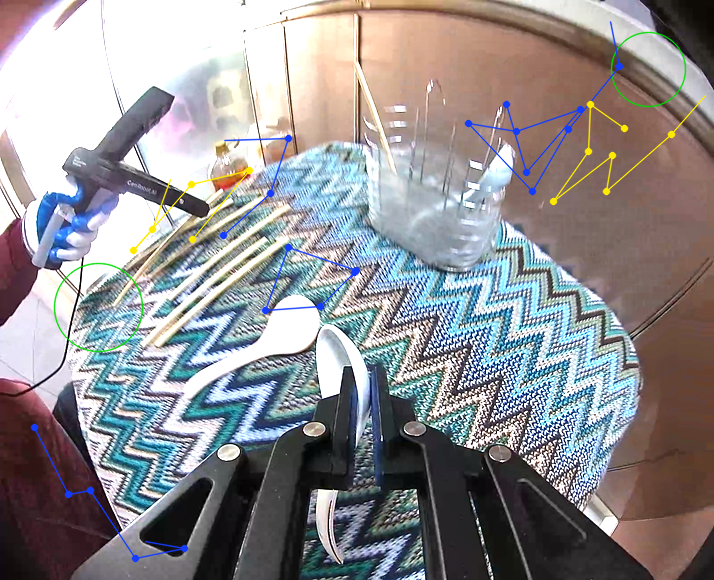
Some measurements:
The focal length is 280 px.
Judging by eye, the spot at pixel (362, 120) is seventeen inches from the camera.
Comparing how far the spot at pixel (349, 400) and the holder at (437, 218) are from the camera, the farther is the holder at (437, 218).
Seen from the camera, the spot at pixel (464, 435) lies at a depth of eight inches.
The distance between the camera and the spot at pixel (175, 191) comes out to eight inches.
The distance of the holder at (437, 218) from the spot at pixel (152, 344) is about thirteen inches.
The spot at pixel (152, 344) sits nine inches from the camera.
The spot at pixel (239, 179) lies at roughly thirty-three inches from the camera.
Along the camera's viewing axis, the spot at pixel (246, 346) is nine inches out.
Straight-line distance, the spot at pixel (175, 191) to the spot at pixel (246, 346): seven inches.
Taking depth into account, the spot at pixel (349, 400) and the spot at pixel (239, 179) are thirty-nine inches apart.
